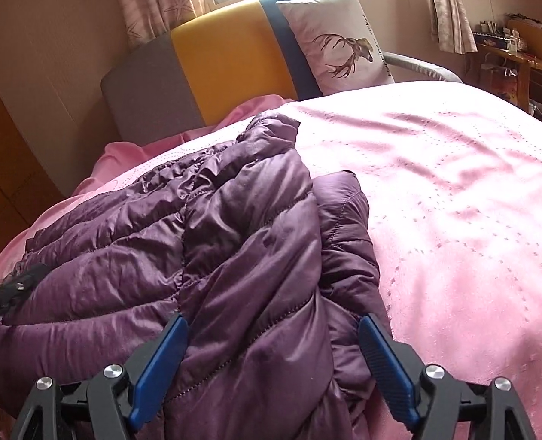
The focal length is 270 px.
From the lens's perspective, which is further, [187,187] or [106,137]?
[106,137]

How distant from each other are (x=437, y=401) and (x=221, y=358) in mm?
89

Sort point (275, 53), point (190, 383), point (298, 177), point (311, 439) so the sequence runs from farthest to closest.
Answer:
1. point (275, 53)
2. point (298, 177)
3. point (190, 383)
4. point (311, 439)

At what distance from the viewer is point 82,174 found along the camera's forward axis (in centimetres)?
136.2

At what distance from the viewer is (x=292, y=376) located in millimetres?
91

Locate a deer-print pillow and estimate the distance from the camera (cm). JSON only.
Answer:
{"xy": [340, 36], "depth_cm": 79.1}

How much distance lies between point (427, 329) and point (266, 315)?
104 millimetres

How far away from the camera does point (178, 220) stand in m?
0.175

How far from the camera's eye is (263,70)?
3.113ft

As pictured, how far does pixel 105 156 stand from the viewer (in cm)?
90.2

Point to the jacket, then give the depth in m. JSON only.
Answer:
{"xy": [228, 256], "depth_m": 0.146}

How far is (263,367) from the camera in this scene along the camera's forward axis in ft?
0.314

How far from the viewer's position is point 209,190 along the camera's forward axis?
0.184m

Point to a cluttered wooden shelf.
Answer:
[530, 58]

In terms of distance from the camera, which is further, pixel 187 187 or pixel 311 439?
pixel 187 187

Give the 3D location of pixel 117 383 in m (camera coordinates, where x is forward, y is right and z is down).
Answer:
(0.059, -0.047, 0.048)

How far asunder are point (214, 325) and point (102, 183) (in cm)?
86.8

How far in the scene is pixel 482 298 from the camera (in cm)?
13.1

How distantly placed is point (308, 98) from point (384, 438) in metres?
1.086

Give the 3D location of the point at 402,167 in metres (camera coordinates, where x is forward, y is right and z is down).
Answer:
(0.261, 0.142, -0.061)
